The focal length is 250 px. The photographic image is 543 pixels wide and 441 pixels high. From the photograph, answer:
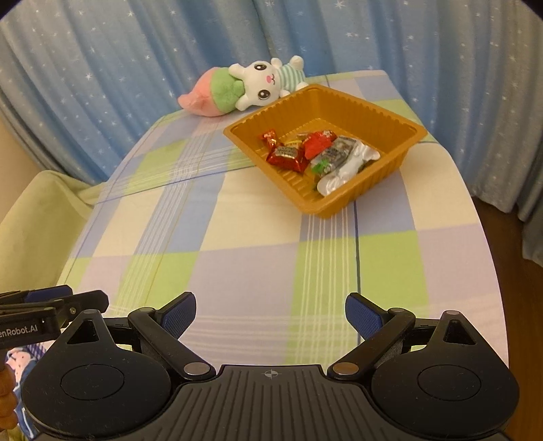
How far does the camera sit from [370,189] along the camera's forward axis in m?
0.334

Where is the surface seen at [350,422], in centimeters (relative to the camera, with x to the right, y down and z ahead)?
(1.6, 3.7, 3.9)

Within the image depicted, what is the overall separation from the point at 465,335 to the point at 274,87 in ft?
2.035

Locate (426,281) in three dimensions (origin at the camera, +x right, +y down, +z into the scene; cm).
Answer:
(16.9, 5.0, 23.6)

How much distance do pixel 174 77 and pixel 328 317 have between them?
0.922 metres

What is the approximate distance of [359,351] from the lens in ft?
0.210

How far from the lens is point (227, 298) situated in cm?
30.3

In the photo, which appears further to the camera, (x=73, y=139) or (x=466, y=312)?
(x=73, y=139)

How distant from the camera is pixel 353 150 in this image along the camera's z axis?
351mm

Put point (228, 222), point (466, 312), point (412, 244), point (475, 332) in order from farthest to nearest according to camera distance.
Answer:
point (228, 222) → point (412, 244) → point (466, 312) → point (475, 332)

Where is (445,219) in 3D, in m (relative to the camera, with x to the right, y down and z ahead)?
(0.223, -0.020, 0.268)

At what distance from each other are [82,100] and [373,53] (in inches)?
48.05

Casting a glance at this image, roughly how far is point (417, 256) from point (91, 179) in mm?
1584

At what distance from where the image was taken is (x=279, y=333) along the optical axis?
258 mm

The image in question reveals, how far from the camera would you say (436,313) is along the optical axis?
0.211 meters

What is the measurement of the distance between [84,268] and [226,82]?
1.791ft

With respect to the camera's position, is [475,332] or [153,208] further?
[153,208]

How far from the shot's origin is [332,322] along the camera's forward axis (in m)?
0.247

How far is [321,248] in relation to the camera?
1.001ft

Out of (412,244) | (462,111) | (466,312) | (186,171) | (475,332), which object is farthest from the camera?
(462,111)

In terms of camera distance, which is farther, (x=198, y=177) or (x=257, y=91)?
(x=257, y=91)

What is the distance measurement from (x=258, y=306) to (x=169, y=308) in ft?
0.641

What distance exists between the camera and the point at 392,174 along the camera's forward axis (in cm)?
33.8
